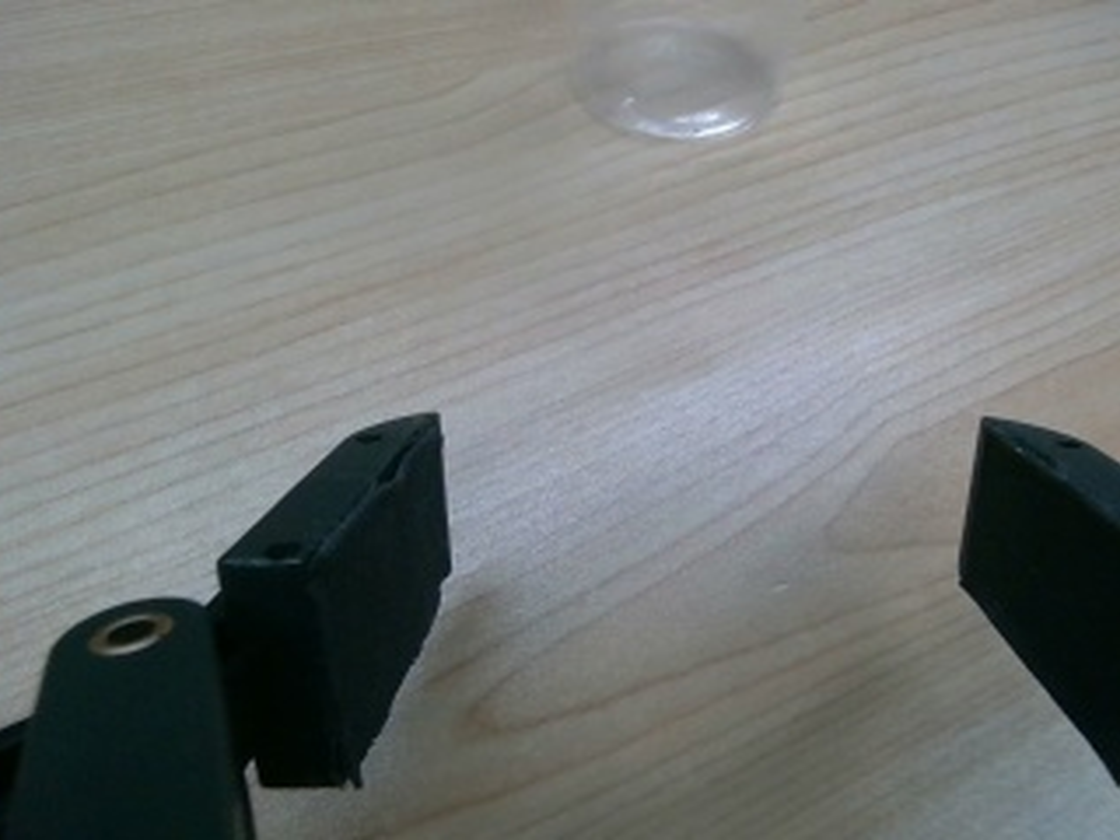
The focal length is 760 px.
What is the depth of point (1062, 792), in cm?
10.4
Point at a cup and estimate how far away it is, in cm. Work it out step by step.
Location: (677, 61)
Opposite edges: (572, 70), (778, 70)
Size in the image = 778 - 572 = 206 px
Physical size: about 5.0 cm
Distance from the camera = focal length * physical size / size in the image = 760 * 5.0 / 206 = 18.4 cm
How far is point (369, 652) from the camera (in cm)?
7.3
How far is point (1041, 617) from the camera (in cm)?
8.1
